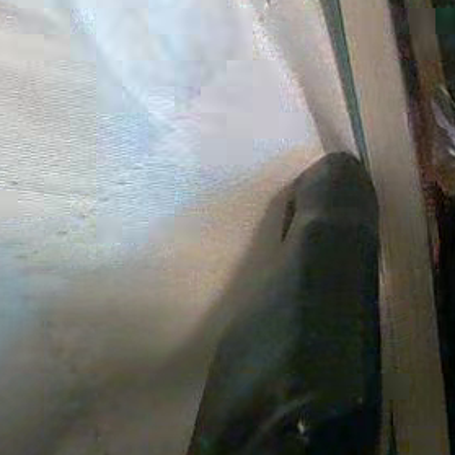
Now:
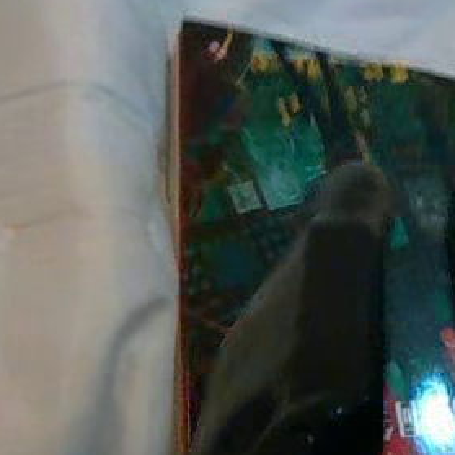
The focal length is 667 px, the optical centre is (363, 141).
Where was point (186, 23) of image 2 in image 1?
out of view
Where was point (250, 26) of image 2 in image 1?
out of view
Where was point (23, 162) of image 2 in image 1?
out of view
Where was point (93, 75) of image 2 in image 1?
out of view
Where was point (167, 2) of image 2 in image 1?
out of view
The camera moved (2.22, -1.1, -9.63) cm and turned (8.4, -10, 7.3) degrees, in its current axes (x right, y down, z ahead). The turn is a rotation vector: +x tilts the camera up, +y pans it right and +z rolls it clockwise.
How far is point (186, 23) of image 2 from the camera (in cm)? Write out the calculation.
In image 1: out of view, so can't triangulate
Estimated depth ~ 20.9 cm
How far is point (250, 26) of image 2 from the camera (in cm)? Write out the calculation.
In image 1: out of view, so can't triangulate
Estimated depth ~ 23.0 cm
